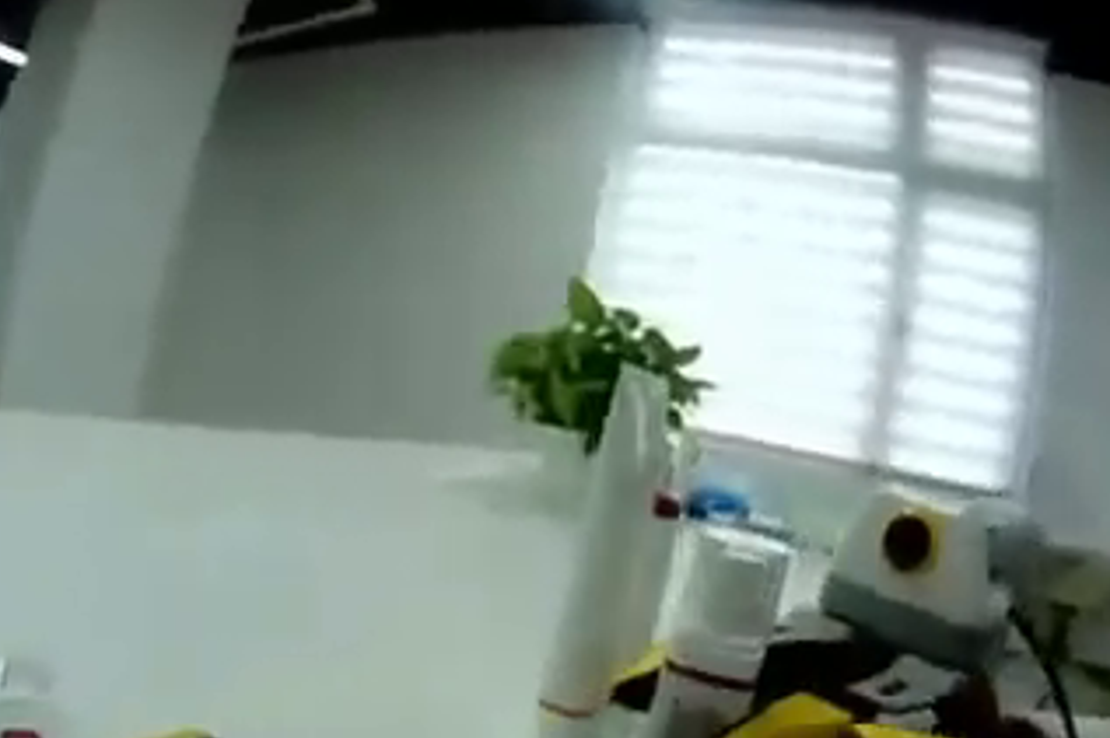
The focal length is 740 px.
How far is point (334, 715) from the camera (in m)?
0.32
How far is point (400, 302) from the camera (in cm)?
334.1
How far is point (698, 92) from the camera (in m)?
2.86
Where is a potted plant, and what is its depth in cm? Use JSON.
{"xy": [558, 375], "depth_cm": 130.8}
